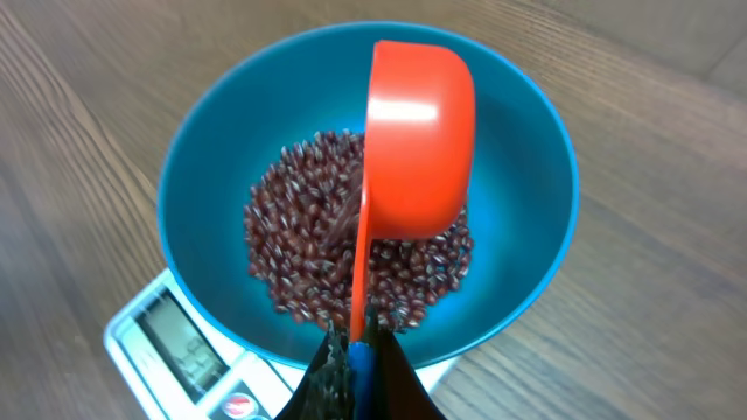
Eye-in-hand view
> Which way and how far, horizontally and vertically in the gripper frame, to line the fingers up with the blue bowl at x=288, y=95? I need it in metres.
0.05 m left / 0.04 m up
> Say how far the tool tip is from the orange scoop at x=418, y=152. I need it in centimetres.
About 5 cm
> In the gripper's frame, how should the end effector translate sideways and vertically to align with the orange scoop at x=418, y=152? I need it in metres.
0.01 m right / 0.04 m up
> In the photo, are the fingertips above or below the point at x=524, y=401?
Above
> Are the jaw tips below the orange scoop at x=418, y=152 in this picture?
Yes
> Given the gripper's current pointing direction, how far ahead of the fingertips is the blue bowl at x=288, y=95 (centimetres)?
About 14 cm
